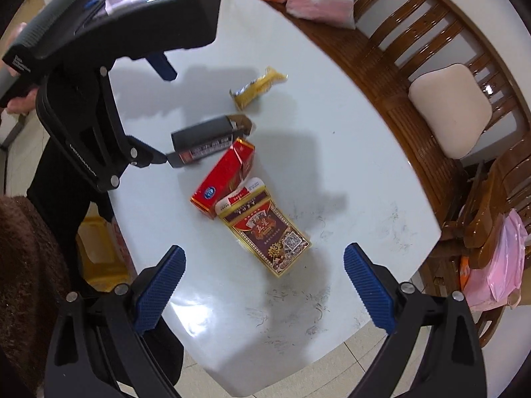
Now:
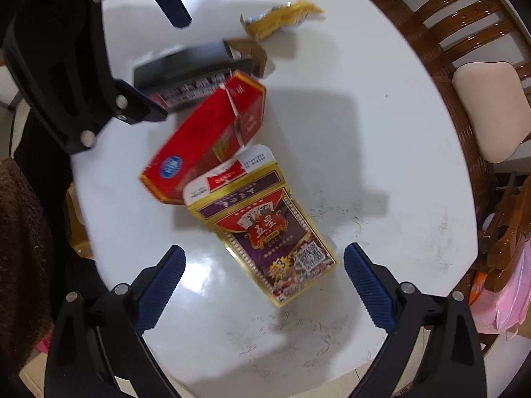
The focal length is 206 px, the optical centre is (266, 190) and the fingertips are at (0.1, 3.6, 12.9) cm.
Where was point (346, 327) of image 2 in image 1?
[331, 296]
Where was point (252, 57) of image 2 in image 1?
[244, 126]
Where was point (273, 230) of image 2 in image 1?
[267, 227]
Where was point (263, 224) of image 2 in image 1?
[261, 224]
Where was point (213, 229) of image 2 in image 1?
[231, 229]
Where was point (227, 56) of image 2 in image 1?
[230, 127]
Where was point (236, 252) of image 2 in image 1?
[246, 243]
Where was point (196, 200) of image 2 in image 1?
[223, 211]
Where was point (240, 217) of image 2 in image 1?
[247, 221]
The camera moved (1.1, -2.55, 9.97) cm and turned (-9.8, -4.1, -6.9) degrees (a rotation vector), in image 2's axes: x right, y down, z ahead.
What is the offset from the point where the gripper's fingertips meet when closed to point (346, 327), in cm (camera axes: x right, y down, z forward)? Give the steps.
In image 1: (331, 296)
Lens distortion: too large to triangulate
Depth ~ 16.3 cm
Right of the camera ~ 8.1 cm
Down from the camera ~ 13.8 cm
Offset = (right, down, depth) - fingertips = (8.1, 13.8, 16.3) - (0.1, 3.6, 12.9) = (8.0, 10.2, 3.4) cm
Would closing now pinch that exact spot? no
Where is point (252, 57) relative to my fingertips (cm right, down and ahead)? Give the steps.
In image 1: (244, 126)
Lens distortion: too large to triangulate
Depth ~ 12.1 cm
Right of the camera ~ -1.0 cm
Down from the camera ~ -9.3 cm
Offset = (right, down, depth) - fingertips = (-1.0, -9.3, 12.1) - (0.1, 3.6, 12.9) = (-1.1, -12.9, -0.8) cm
Would closing now pinch that exact spot? no
